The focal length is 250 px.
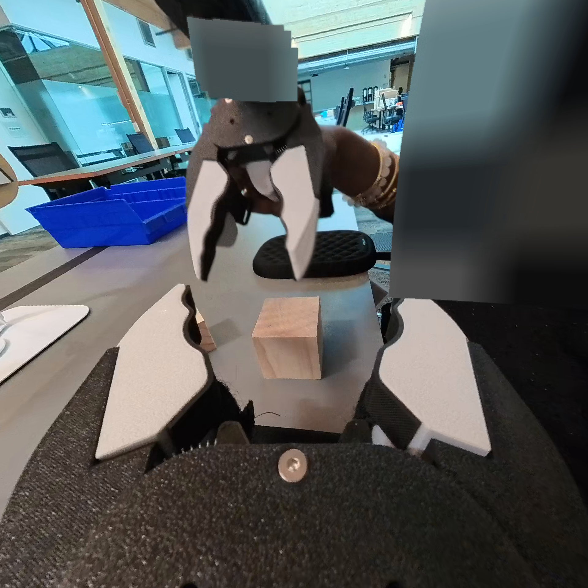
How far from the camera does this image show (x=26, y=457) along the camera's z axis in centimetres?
18.7

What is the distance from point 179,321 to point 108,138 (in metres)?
6.64

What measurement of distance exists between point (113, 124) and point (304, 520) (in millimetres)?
6896

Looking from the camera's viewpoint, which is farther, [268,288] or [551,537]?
[268,288]

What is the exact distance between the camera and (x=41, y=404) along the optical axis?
0.740ft

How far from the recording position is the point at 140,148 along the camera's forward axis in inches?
132.52

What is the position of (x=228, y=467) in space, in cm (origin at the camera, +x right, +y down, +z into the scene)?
(-1.3, 3.5, 5.0)

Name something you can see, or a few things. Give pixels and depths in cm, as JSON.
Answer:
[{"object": "wooden cube", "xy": [288, 337], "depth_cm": 18.4}]

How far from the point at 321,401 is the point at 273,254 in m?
0.25

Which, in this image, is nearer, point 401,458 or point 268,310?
point 401,458

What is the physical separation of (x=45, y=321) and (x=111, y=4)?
21.875 feet

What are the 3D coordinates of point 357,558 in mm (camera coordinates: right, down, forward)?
(10, 42, 39)

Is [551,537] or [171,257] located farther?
[171,257]

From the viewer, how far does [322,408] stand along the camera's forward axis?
18.7 cm

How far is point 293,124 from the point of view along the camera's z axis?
0.17 metres

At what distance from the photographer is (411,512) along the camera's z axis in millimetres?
43

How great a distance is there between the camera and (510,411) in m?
0.06

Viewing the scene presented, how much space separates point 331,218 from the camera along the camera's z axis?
1.745ft
